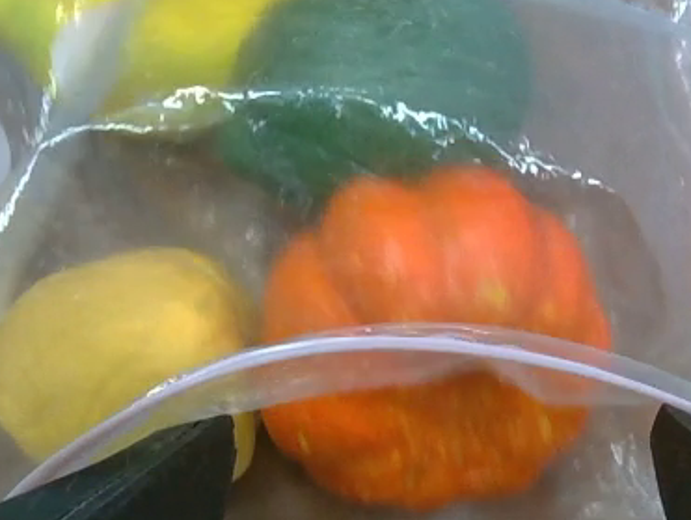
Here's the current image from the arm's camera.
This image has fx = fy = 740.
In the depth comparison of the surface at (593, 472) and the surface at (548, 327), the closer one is the surface at (548, 327).
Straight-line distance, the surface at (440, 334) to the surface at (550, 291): 2.8 cm.
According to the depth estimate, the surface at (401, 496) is 15.9 cm from the camera.
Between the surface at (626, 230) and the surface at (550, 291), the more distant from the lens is the surface at (626, 230).
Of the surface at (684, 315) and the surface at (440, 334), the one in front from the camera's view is the surface at (440, 334).
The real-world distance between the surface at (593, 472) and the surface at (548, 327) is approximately 6.3 cm.
